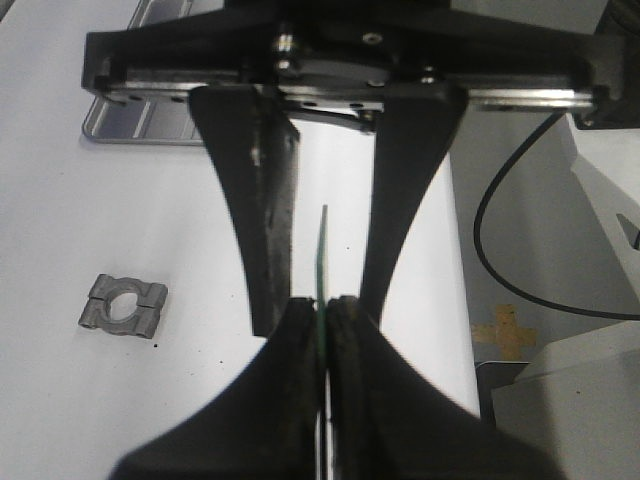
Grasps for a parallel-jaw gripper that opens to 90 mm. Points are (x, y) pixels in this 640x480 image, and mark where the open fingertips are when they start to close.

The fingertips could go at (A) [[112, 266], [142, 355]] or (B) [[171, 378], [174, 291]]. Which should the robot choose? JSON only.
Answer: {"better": "A", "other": "slips"}

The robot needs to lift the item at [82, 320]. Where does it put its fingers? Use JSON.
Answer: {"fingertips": [[109, 351], [142, 269]]}

